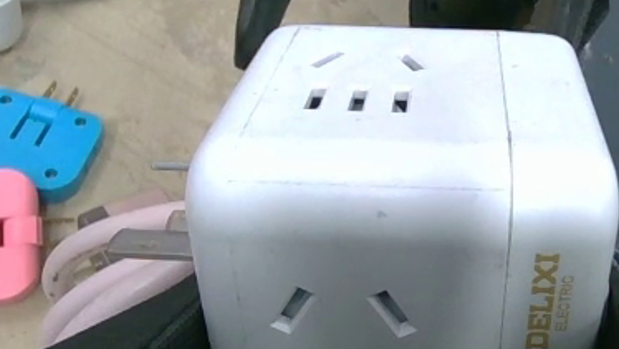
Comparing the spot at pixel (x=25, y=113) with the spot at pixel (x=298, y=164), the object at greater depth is the spot at pixel (x=25, y=113).
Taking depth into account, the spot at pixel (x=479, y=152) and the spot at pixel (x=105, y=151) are 37.9 cm apart.
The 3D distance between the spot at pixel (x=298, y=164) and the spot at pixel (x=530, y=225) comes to 3.1 cm.
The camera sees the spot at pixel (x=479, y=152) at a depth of 9.1 cm.
